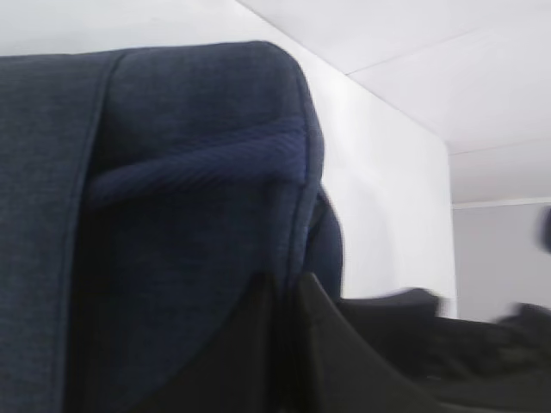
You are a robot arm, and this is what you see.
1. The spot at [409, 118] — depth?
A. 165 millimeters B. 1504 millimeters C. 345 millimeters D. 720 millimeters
D
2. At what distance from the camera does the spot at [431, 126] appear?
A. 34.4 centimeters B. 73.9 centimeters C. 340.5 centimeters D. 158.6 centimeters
B
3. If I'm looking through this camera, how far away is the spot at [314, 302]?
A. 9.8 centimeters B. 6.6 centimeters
A
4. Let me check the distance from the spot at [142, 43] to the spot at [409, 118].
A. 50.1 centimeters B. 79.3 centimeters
A
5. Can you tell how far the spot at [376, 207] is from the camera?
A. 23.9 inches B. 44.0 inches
A
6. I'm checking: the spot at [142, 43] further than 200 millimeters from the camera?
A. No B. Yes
B
